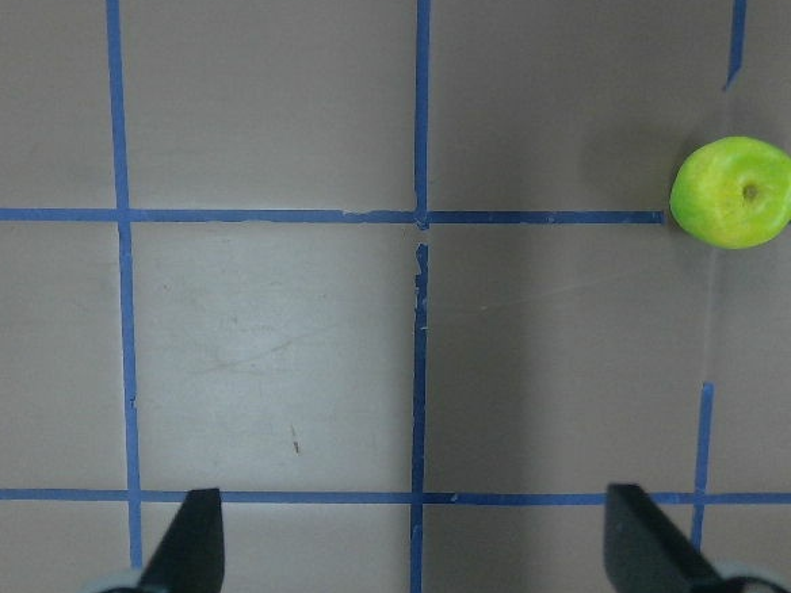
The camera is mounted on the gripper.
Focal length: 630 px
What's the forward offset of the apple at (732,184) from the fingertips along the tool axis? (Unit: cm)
29.0
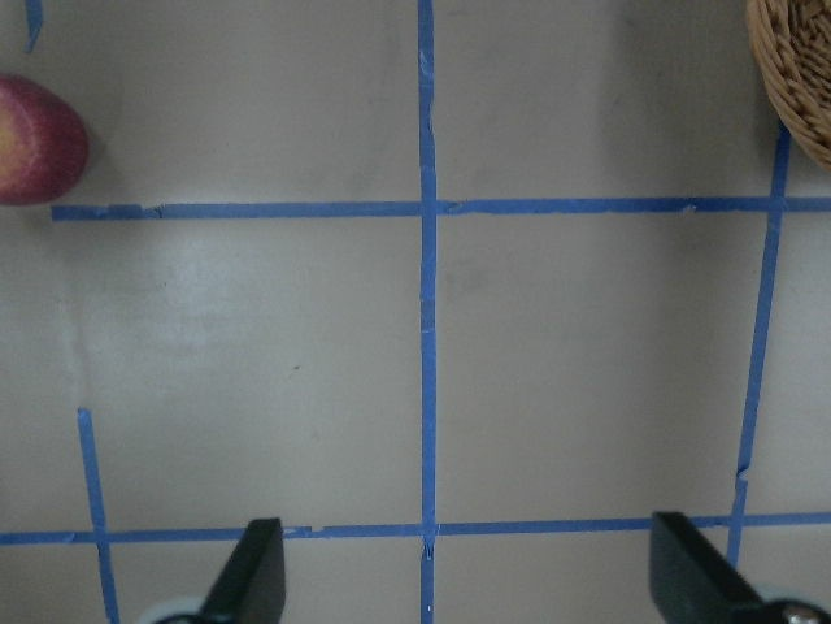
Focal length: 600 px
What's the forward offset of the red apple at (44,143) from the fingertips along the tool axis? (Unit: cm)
19.2
